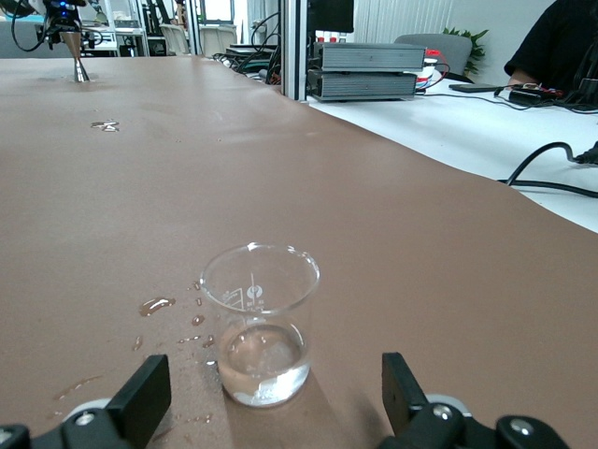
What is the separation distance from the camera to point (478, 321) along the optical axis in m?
0.218

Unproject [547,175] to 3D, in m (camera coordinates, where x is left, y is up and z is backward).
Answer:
(-0.313, 0.064, -0.455)

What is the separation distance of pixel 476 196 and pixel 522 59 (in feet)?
3.136

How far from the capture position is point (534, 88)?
3.090ft

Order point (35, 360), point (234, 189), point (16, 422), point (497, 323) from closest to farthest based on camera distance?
point (16, 422), point (35, 360), point (497, 323), point (234, 189)

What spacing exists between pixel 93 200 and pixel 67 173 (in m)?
0.091

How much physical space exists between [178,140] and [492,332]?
46.1cm

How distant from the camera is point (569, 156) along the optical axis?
45.3 cm

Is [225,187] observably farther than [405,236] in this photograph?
Yes

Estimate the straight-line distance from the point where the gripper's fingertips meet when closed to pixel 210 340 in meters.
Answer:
0.056

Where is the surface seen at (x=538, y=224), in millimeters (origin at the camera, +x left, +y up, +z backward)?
(-215, 2, -324)

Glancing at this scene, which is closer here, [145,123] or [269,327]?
[269,327]

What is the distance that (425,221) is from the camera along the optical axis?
32.6cm

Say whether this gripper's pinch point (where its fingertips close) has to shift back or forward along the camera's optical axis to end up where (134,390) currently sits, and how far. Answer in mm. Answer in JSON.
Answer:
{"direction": "back", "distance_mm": 45}

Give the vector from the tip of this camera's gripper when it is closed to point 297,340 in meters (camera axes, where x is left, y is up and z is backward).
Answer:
(-0.009, -0.004, -0.039)

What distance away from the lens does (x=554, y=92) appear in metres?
0.904

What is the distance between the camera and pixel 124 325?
210 mm

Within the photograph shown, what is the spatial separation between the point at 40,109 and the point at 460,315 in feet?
2.599

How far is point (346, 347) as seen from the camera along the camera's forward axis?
7.87 inches

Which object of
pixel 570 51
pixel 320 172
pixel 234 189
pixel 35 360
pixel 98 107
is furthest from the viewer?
pixel 570 51

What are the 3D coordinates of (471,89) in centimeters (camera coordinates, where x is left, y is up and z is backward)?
(-49.3, 39.6, -104.0)

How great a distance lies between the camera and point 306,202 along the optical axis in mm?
354

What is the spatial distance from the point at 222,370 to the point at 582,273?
26.1cm

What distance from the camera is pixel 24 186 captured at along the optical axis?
372 millimetres

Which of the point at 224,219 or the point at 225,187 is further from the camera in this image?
the point at 225,187

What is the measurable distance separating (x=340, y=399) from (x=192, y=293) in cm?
11.7

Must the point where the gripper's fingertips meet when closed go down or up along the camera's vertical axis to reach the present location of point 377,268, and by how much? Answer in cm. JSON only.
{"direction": "up", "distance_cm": 2.9}
